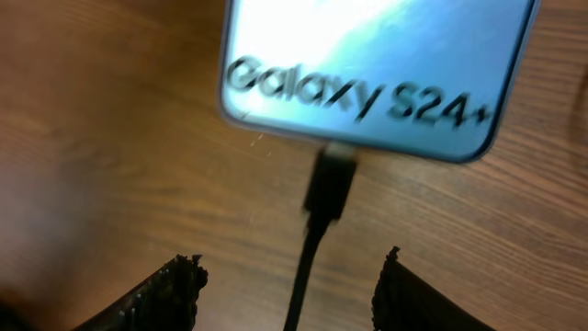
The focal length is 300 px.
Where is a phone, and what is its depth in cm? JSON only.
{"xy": [380, 74], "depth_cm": 7.6}
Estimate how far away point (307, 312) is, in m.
0.26
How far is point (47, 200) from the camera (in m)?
0.34
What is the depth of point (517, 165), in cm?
23.9
